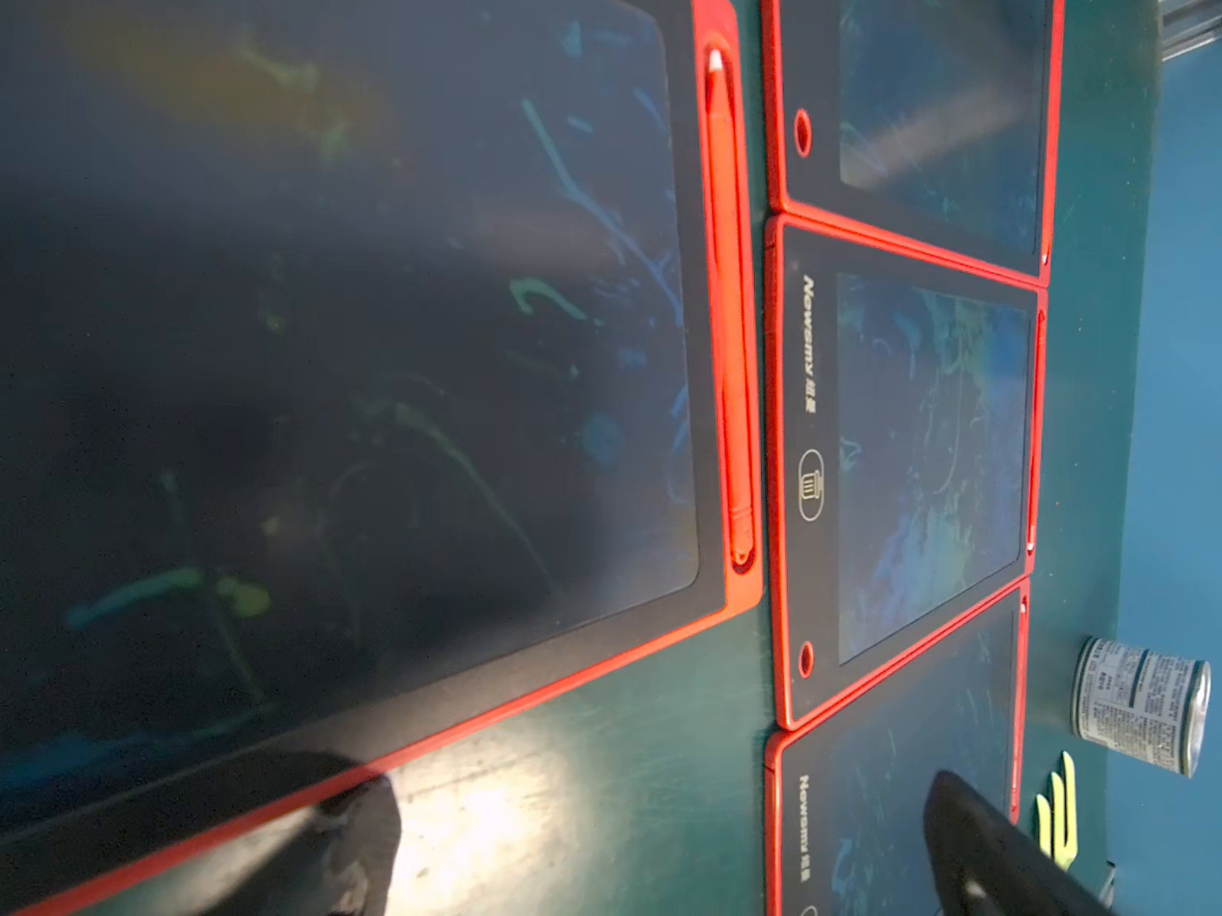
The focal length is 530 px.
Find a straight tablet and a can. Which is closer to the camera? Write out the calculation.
Straight tablet: at (336, 448), depth ≈ 8.5 cm
Can: at (1140, 691), depth ≈ 35.4 cm
Compare the depths: 8.5 < 35.4
Closer to the camera: straight tablet
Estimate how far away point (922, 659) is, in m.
0.219
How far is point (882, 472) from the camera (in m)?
0.189
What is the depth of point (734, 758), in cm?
15.3
